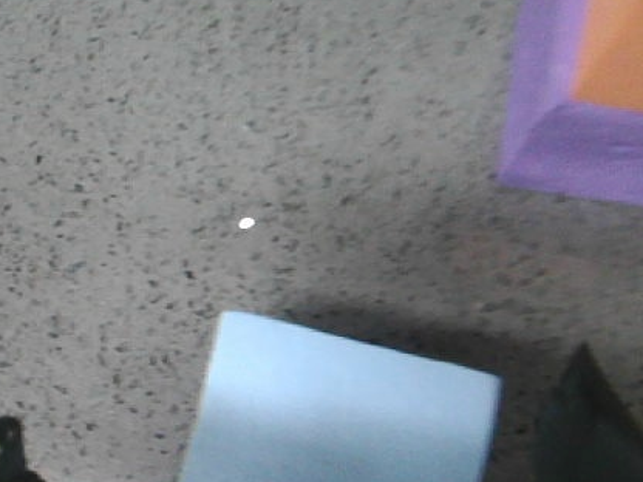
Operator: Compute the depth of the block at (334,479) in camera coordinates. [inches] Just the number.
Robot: 6.1
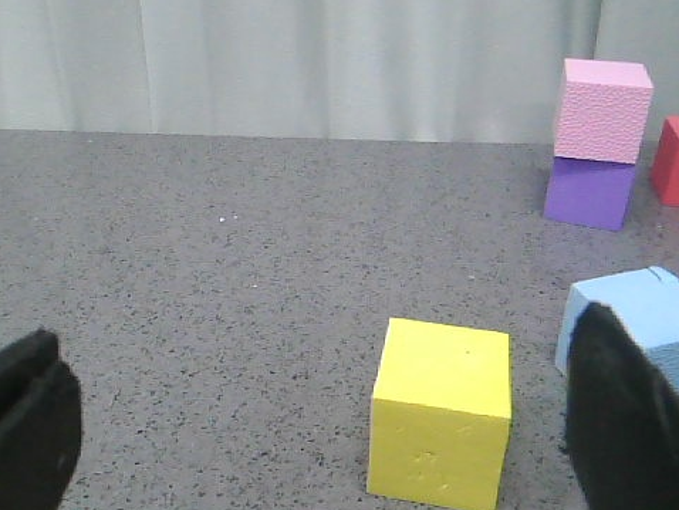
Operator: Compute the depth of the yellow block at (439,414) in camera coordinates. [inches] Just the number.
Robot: 11.9
